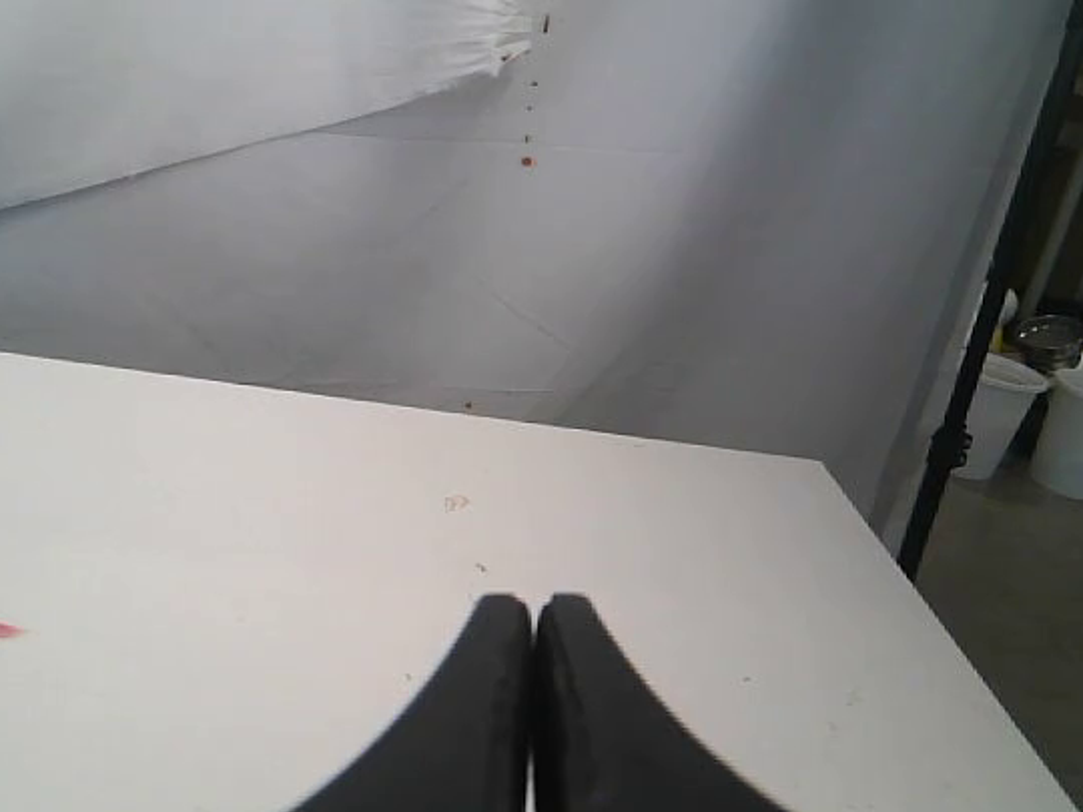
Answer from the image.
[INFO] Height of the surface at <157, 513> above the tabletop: 0.000 metres
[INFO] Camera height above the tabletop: 0.290 metres
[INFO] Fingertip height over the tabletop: 0.209 metres
